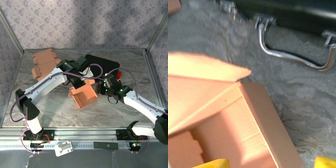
which closer to hand, the metal handle at pixel (294,57) or the box at pixel (248,132): The box.
